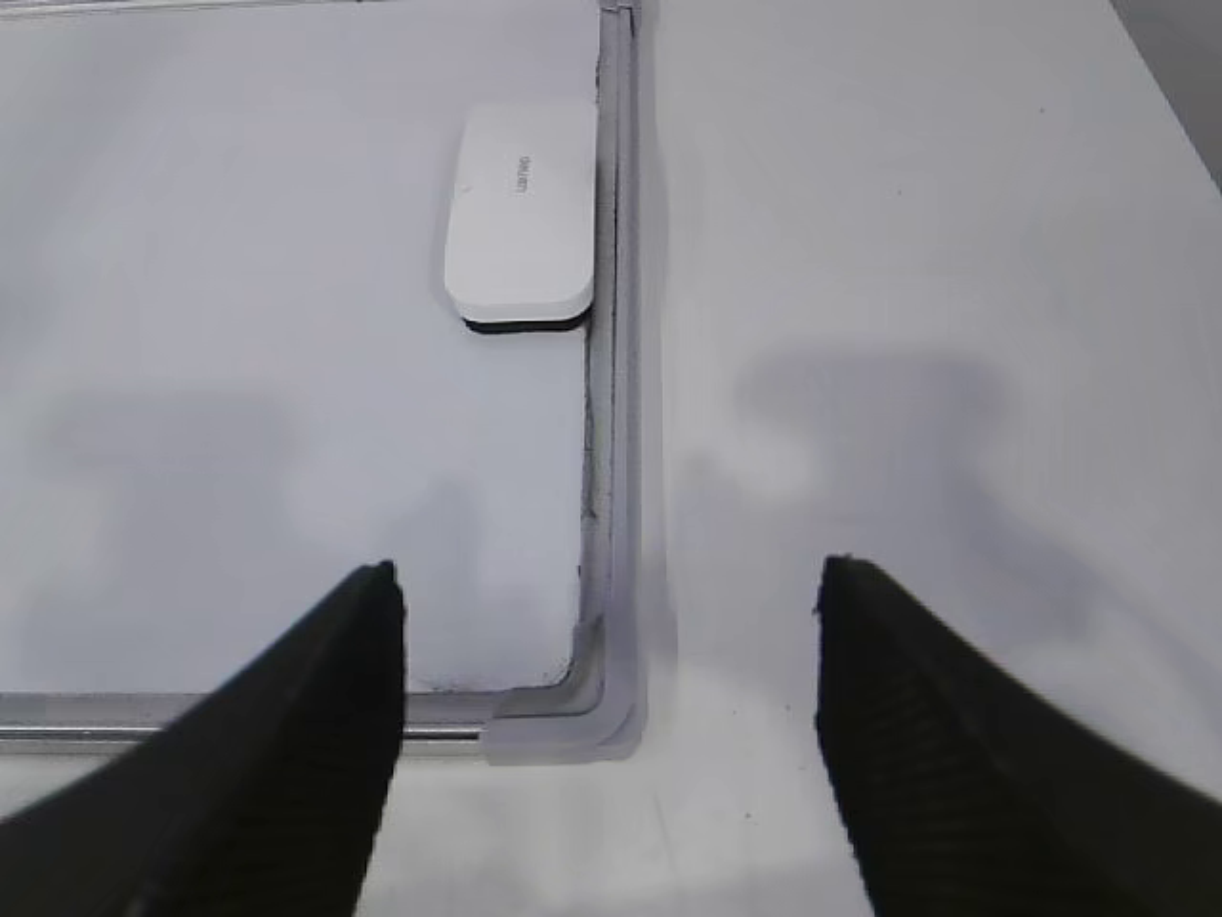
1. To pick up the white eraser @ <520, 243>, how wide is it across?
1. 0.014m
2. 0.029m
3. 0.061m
3
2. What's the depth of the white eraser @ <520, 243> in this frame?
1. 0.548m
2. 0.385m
2
